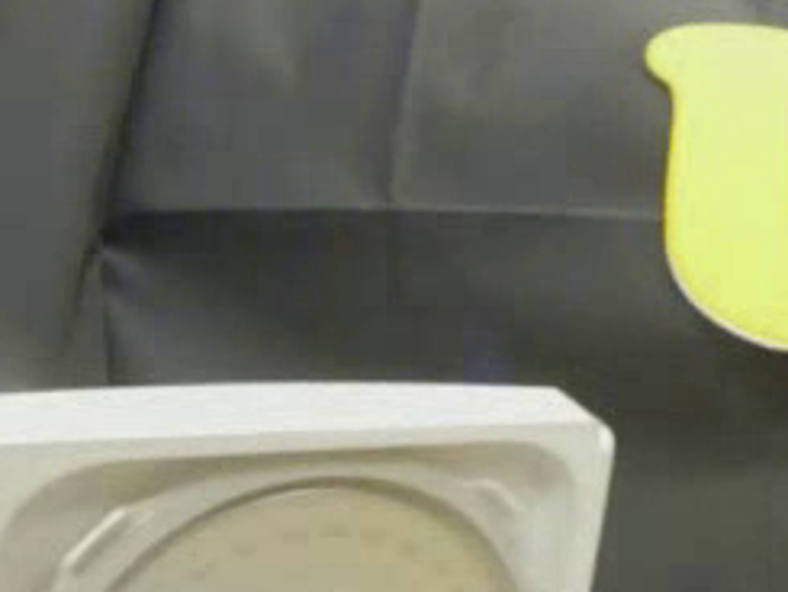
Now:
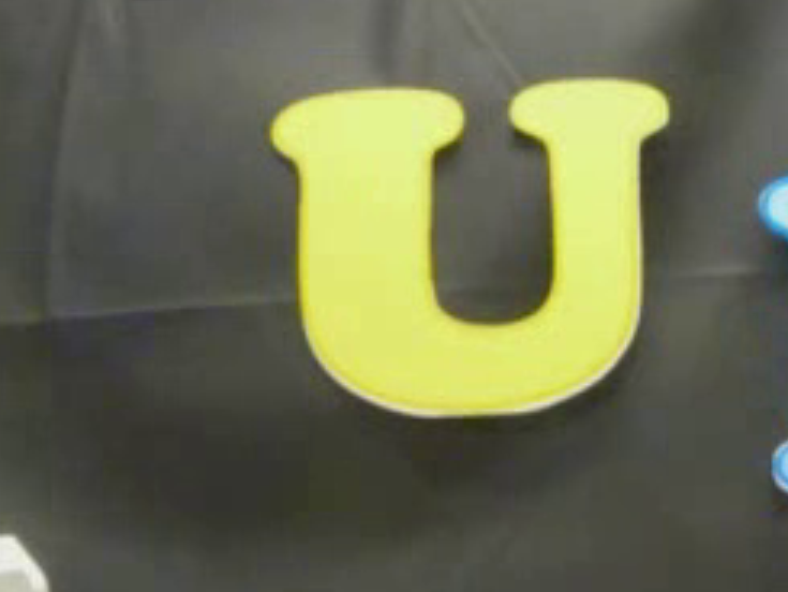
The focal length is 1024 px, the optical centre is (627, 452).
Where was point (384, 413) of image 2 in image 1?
[738, 342]
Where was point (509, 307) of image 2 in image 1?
out of view
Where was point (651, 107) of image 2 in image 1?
out of view
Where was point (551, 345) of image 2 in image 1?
out of view
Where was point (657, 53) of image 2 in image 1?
out of view
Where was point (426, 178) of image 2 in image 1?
out of view
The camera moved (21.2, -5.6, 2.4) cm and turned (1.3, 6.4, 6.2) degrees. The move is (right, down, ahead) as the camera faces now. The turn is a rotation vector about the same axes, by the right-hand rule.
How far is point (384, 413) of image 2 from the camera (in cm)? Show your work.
Same point in image 1: (738, 342)
Lens distortion: too large to triangulate
Depth ≈ 92.7 cm
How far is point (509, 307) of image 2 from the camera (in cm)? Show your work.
Same point in image 1: out of view, so can't triangulate
Depth ≈ 94.2 cm
